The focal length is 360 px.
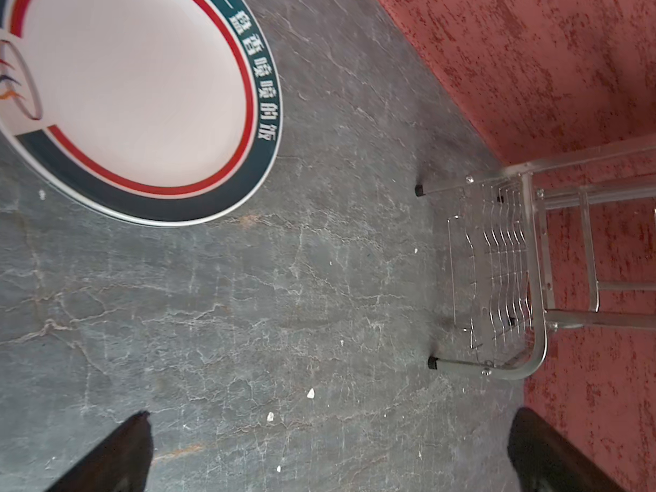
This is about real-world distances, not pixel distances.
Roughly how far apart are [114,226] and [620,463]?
90.8 cm

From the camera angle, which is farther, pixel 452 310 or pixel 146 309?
pixel 452 310

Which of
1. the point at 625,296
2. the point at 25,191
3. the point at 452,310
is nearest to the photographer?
the point at 25,191

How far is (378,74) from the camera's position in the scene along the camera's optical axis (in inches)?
18.63

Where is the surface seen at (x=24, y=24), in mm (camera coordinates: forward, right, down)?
(204, -175, -120)

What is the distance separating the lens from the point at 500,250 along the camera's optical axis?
2.399 ft

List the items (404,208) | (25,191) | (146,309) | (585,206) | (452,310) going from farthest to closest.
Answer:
1. (585,206)
2. (452,310)
3. (404,208)
4. (146,309)
5. (25,191)

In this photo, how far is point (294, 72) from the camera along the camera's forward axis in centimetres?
36.8

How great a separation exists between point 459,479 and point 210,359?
45.6cm

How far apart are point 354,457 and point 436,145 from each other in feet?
1.400

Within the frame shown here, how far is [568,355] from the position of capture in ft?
2.611

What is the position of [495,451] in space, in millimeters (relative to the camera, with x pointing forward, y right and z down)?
(651, 293, 334)

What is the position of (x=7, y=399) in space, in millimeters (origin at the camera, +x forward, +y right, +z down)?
(206, -177, 79)

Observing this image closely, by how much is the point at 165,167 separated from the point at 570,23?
1.821 ft

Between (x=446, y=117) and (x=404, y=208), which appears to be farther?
(x=446, y=117)

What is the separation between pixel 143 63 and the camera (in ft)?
0.835

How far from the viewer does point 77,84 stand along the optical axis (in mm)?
225

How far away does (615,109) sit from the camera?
60.6 cm

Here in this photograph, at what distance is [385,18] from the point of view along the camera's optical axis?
19.40 inches

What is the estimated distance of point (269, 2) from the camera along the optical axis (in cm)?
34.9

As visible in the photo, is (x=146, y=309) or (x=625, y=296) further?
(x=625, y=296)

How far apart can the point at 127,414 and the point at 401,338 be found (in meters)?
0.321

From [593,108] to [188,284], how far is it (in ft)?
2.314
